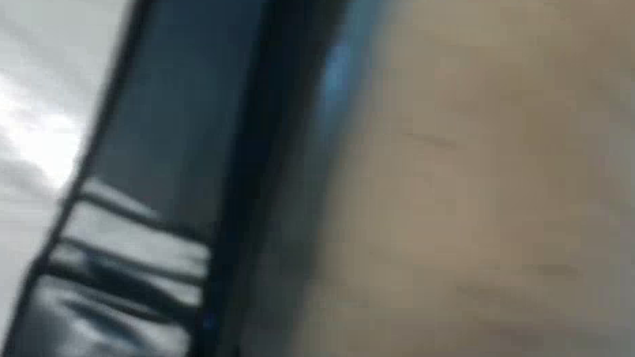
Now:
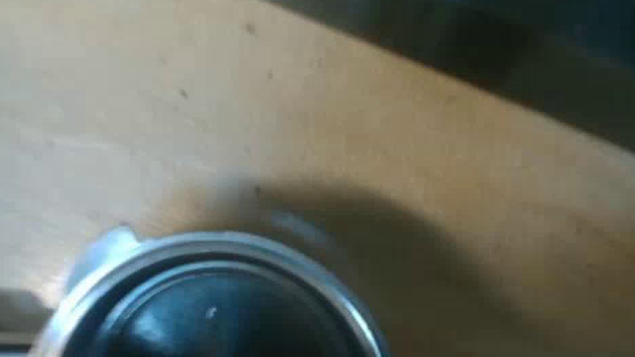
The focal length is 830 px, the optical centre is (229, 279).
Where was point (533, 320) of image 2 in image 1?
out of view
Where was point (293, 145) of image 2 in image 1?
out of view
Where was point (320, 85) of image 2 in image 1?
out of view
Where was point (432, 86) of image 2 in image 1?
out of view
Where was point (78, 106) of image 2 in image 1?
out of view
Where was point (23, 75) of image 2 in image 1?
out of view
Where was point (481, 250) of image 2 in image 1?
out of view
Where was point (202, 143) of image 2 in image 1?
out of view
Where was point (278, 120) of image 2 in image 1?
out of view
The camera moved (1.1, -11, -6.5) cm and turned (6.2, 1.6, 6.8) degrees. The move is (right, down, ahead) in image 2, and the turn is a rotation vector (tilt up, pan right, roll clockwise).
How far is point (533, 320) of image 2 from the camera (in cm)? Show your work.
In image 1: out of view, so can't triangulate
Estimated depth ≈ 16.1 cm
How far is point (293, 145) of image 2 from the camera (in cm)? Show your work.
In image 1: out of view, so can't triangulate
Estimated depth ≈ 16.2 cm
